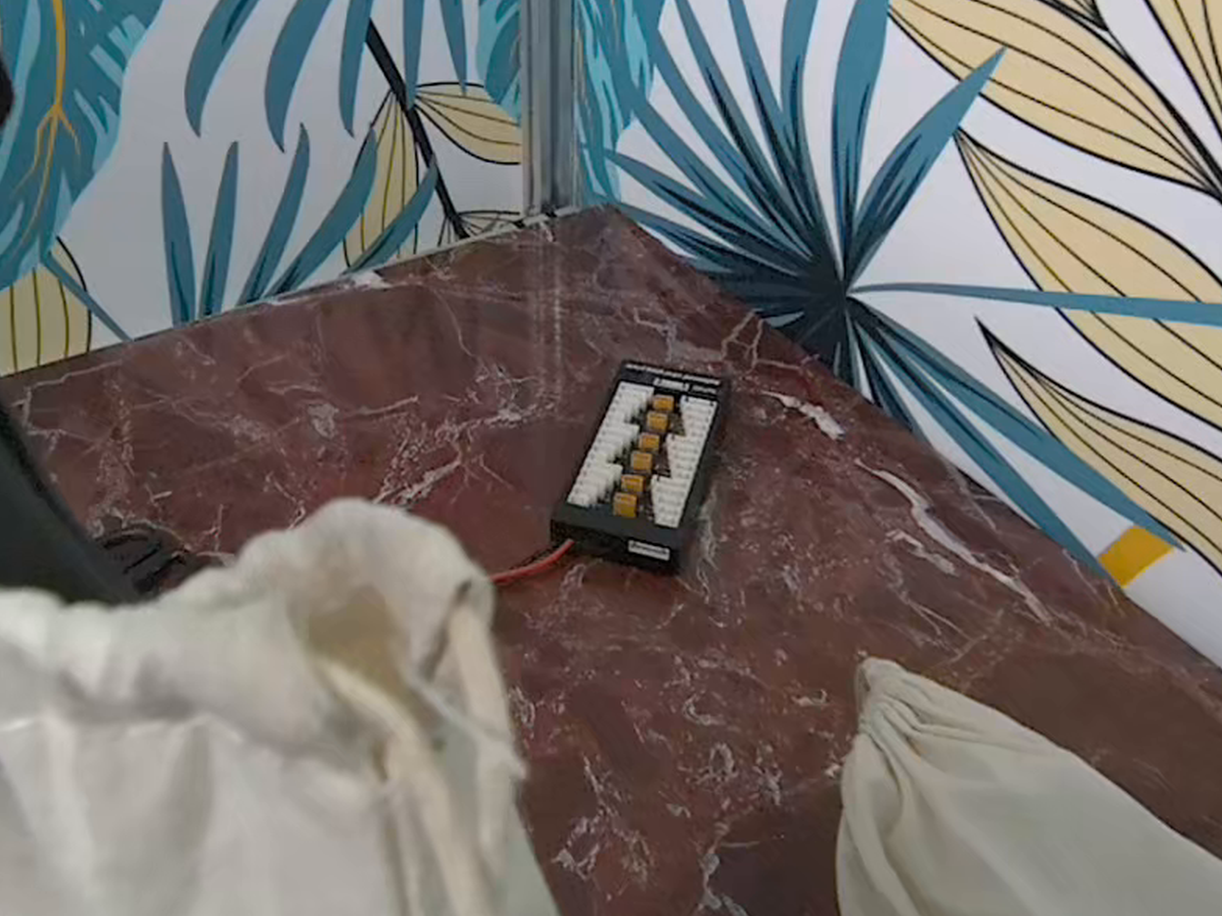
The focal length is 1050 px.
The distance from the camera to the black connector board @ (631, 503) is 539 mm.
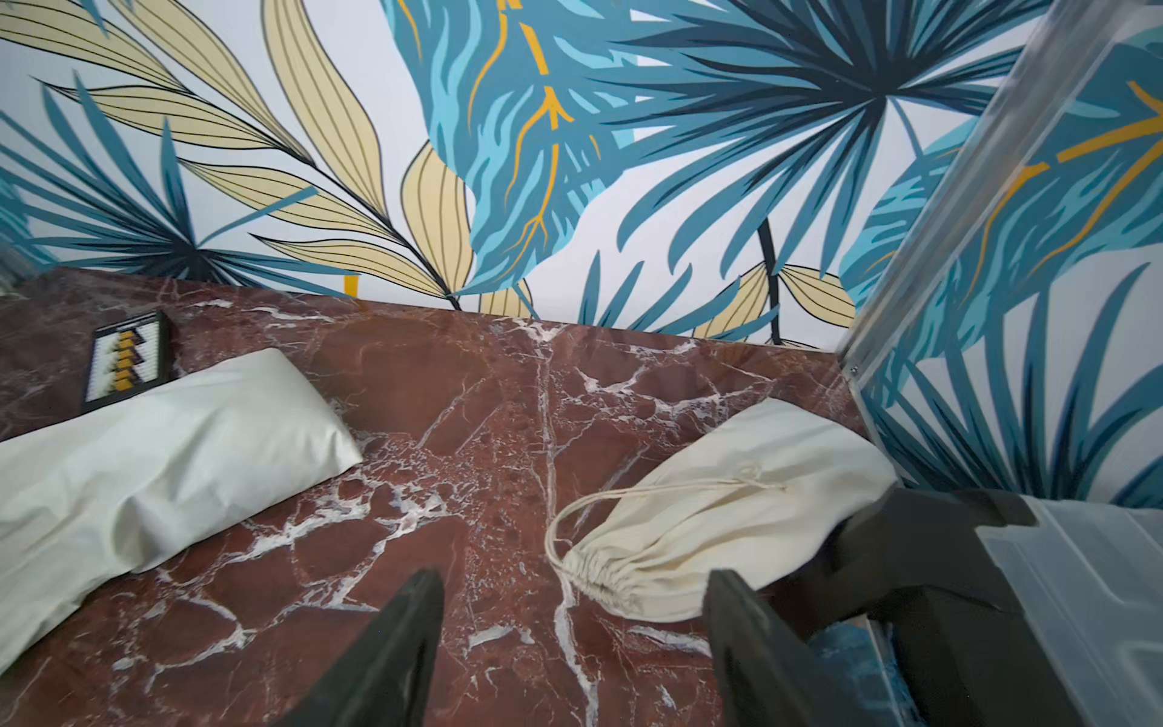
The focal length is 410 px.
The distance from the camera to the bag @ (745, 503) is 274 mm.
